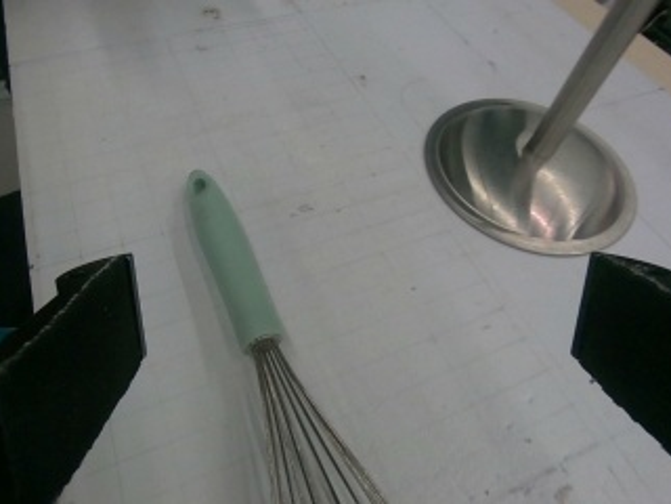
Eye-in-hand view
Estimate the distance from the camera to the spot at pixel [604, 200]. Measure in m. Digits only.
Answer: 0.315
Please tell me whether the spot at pixel [1, 173] or the spot at pixel [61, 229] is farther from the camera.
Answer: spot at pixel [1, 173]
Tell me how far it is between the spot at pixel [326, 106] and the spot at pixel [61, 229]. Measure in m. Digits only.
Answer: 0.204
Nearer to camera: the spot at pixel [374, 370], or the spot at pixel [326, 106]?
Answer: spot at pixel [374, 370]
does the spot at pixel [321, 433] sit closer to the lens than the spot at pixel [76, 156] does
Answer yes or no.
Answer: Yes
What's the length of the vector from the spot at pixel [1, 173] to the spot at pixel [374, 370], in m? Digits only.
Answer: 1.207
